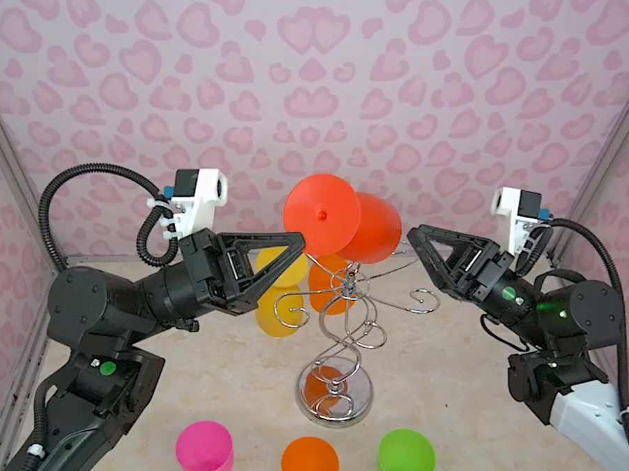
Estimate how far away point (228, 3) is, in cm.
85.6
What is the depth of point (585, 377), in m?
0.58
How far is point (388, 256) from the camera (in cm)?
62.0
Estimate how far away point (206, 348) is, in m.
1.07
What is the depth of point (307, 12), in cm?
86.7
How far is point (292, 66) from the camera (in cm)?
92.9
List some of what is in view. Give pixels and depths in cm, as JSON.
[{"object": "green wine glass", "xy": [407, 462], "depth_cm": 80.7}, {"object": "pink wine glass", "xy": [204, 450], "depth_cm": 79.2}]
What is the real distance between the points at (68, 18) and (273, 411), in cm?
75.9
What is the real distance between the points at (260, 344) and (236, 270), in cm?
59.8
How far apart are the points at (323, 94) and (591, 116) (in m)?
0.52
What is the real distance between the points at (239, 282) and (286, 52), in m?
0.60
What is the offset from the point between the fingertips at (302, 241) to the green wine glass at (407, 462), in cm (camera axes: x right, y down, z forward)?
17.5, 30.4, 31.5
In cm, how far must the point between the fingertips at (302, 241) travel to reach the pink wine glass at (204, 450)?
43.3
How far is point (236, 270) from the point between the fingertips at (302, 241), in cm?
6.7
